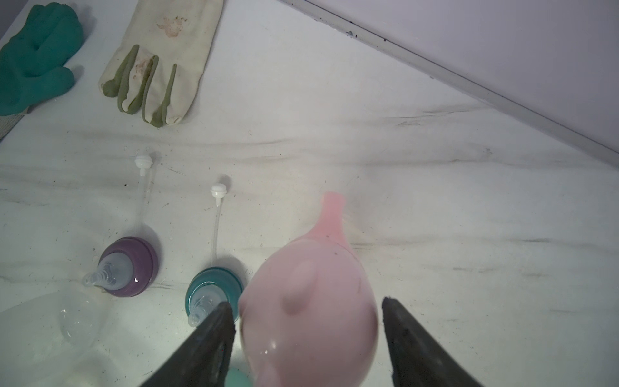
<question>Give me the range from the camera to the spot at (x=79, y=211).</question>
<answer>Approx. 11.7 inches</answer>
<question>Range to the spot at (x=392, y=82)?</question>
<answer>Approx. 11.2 inches</answer>
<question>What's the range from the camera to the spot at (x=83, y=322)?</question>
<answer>Approx. 10.8 inches</answer>
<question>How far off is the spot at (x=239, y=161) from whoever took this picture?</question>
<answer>Approx. 11.3 inches</answer>
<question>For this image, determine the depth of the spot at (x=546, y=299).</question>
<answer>Approx. 9.4 inches</answer>
